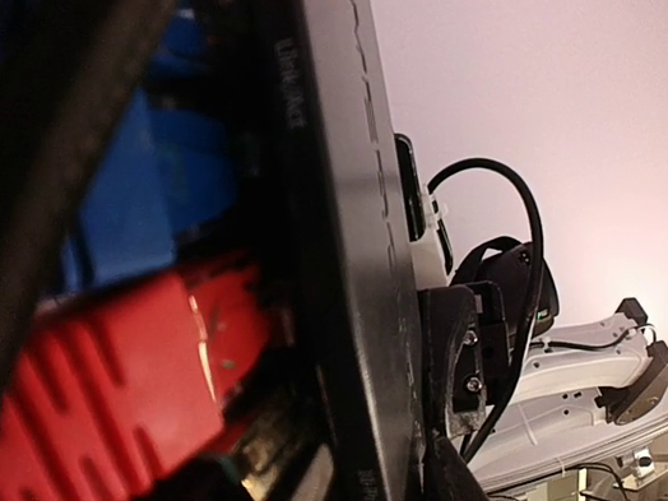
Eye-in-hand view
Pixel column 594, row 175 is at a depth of 638 mm.
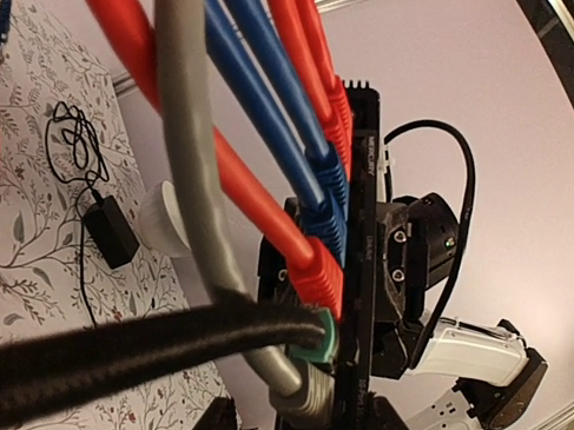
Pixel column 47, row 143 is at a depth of 382 mm.
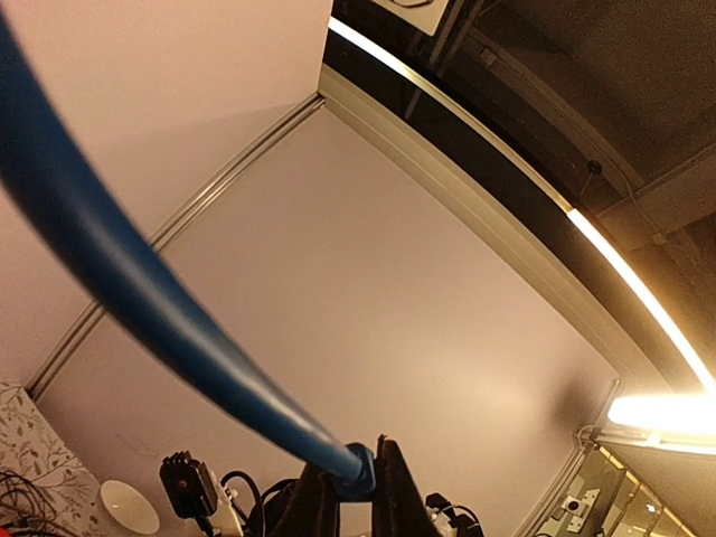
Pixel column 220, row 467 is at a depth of 638 mm.
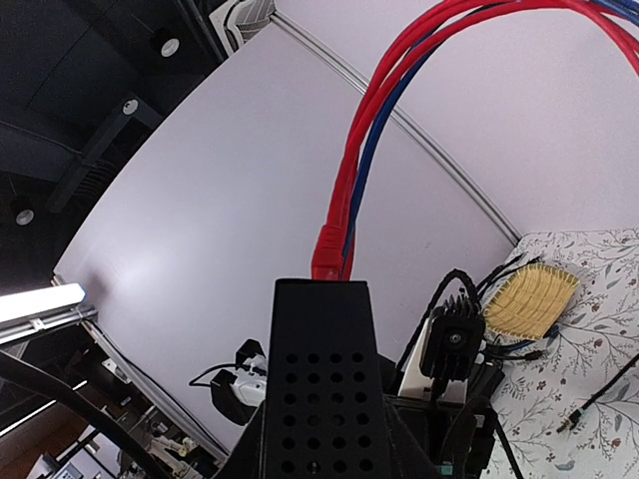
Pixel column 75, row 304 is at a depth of 740 mm.
